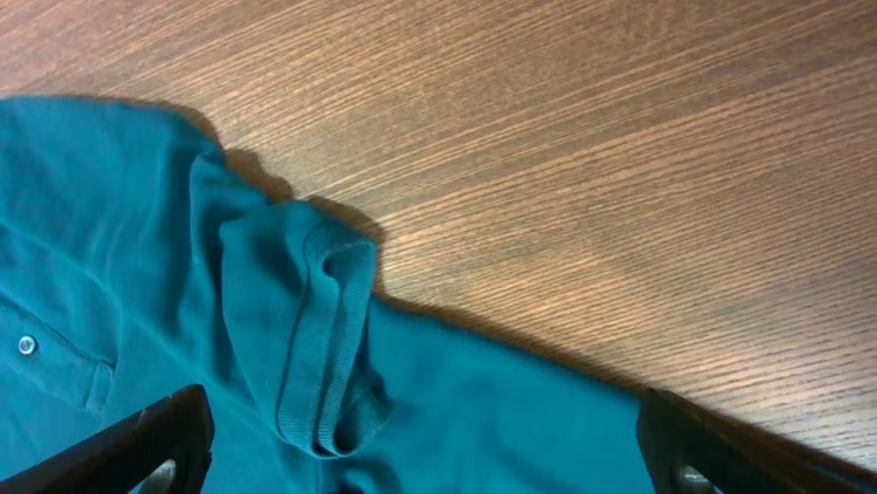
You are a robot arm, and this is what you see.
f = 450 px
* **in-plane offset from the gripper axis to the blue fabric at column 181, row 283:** left 15 centimetres, down 5 centimetres
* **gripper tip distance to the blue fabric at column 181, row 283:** 21 centimetres
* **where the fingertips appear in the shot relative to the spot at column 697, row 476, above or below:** above
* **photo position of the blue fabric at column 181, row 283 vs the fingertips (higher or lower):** higher
